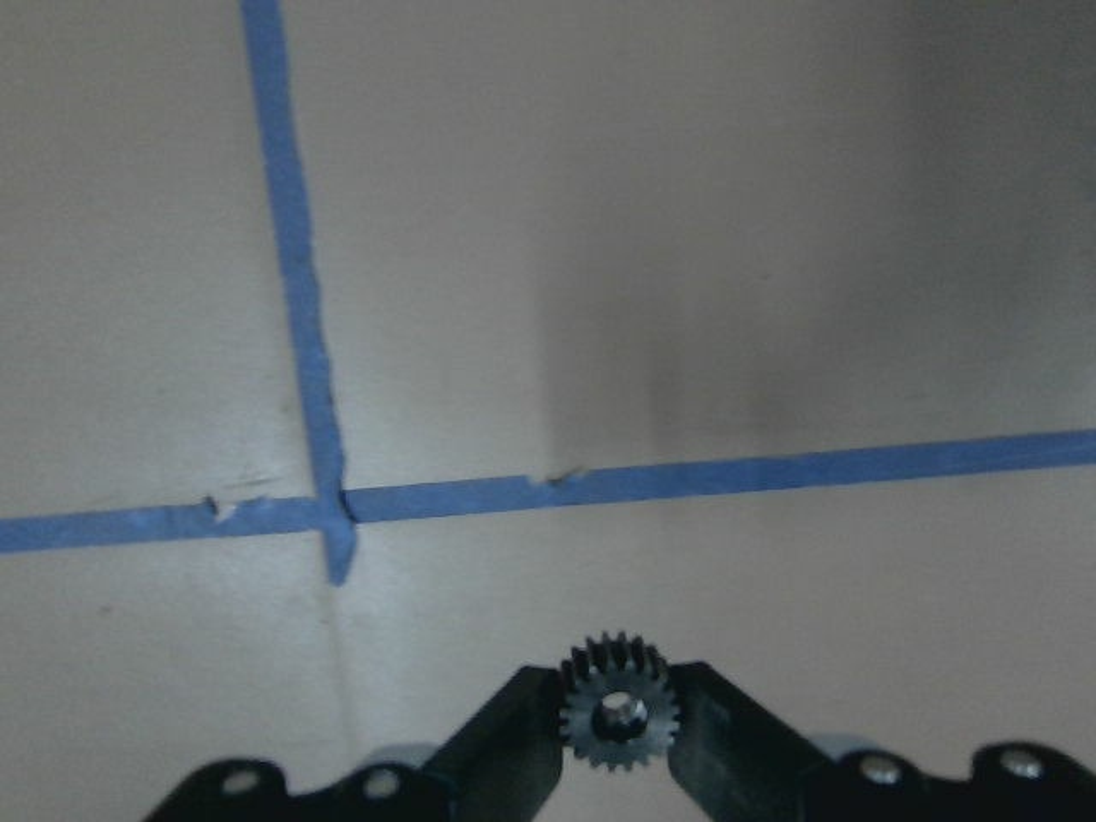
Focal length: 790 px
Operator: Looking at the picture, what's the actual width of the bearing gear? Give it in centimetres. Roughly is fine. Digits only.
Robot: 2
